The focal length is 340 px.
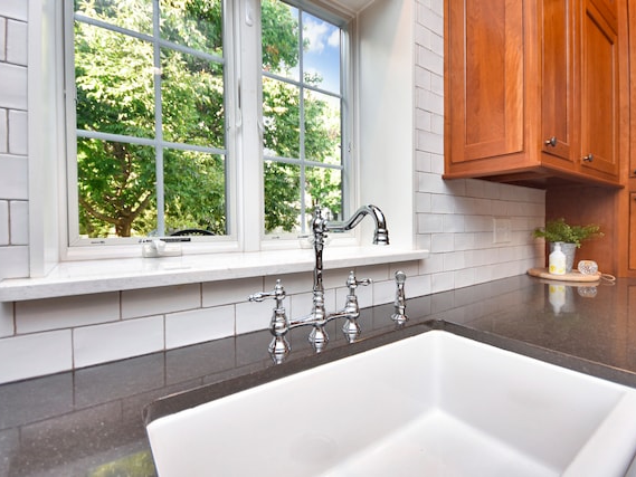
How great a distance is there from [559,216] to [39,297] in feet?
7.60

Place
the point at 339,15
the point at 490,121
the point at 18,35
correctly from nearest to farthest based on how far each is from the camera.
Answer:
the point at 18,35
the point at 490,121
the point at 339,15

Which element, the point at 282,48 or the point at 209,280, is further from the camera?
the point at 282,48

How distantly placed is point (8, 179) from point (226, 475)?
2.17 ft

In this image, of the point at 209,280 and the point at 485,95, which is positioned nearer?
the point at 209,280

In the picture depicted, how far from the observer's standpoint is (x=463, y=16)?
1.31 meters

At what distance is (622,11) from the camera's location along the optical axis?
5.36ft

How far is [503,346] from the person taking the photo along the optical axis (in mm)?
826

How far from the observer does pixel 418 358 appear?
0.92 m

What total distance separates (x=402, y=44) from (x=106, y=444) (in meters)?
1.46

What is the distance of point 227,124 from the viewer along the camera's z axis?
115 centimetres

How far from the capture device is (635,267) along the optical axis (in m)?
1.69

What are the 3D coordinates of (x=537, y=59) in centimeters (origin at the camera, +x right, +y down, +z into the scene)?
(72, -58, 109)

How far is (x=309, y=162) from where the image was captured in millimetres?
1335

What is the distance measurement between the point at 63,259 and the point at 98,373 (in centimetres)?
36

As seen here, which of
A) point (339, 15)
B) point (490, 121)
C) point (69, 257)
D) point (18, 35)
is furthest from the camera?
point (339, 15)

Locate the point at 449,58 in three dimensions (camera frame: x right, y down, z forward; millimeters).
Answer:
(541, -736, 1370)

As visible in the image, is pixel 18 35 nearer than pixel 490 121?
Yes

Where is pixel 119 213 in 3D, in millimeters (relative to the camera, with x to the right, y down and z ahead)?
(-566, -70, 989)

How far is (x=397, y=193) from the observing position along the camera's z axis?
1320 millimetres

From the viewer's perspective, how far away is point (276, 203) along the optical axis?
1.26 meters

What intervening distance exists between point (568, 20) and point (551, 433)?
141cm

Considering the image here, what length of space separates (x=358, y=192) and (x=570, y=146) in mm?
833
